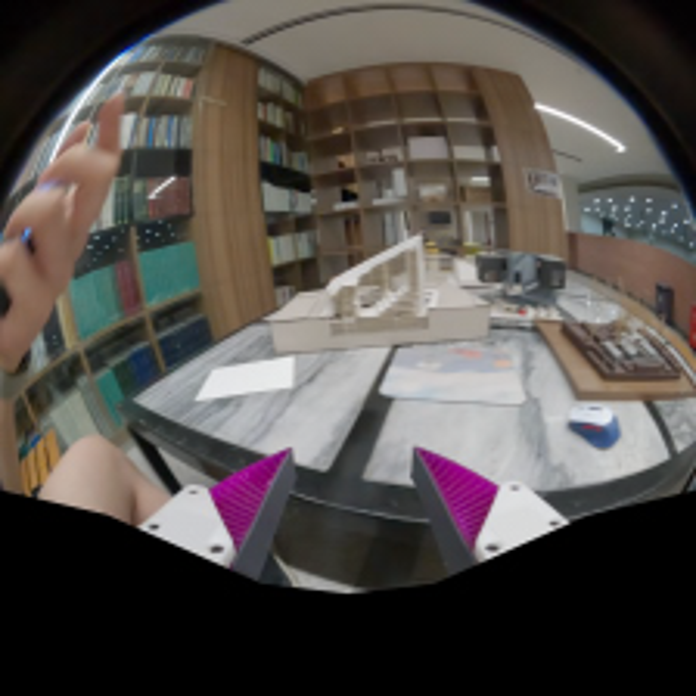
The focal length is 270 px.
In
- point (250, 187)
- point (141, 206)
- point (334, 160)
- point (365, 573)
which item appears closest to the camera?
point (365, 573)

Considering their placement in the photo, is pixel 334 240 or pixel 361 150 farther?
pixel 334 240

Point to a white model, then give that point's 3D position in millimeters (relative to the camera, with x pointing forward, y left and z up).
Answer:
(389, 302), at (631, -98, 105)

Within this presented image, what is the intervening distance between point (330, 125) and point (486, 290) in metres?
3.224

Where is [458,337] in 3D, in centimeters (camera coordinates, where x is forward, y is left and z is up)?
(63.2, -27.0, 2.6)

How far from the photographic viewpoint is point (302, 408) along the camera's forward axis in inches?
17.29

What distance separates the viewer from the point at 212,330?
1614 mm

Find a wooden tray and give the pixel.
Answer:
(622, 352)

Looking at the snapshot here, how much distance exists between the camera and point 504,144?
1.853 metres

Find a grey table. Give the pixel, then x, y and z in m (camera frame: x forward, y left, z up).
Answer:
[327,421], at (0.403, 0.031, -0.112)

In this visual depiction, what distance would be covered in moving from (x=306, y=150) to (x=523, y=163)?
8.159 ft

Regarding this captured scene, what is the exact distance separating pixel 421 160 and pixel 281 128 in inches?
59.56

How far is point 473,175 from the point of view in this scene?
2.602 meters

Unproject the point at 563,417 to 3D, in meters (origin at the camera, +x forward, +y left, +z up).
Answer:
(0.314, -0.341, -0.111)

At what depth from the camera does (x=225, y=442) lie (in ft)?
1.187

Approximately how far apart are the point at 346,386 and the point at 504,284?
0.681 meters

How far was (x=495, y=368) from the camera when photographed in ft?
1.613

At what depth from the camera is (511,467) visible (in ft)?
0.869

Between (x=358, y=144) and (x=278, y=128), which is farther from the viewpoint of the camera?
(x=358, y=144)

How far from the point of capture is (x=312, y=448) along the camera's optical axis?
1.139ft
